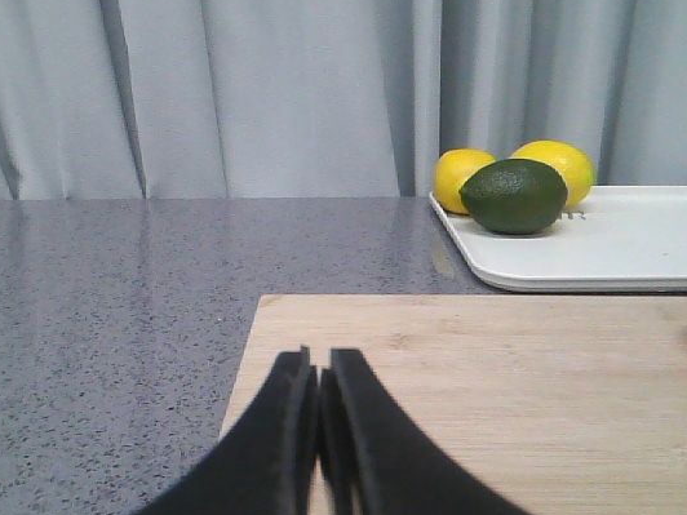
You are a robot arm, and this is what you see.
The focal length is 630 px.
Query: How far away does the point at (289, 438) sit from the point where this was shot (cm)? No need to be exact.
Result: 9 centimetres, roughly.
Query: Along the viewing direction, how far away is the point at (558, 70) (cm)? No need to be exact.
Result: The depth is 70 centimetres.
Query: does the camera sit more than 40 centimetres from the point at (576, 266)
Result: yes
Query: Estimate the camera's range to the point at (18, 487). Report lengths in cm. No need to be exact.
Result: Somewhere near 25 centimetres.
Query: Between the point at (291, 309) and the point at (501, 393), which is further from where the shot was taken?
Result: The point at (291, 309) is farther.
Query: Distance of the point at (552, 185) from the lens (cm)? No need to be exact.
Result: It's 52 centimetres away.
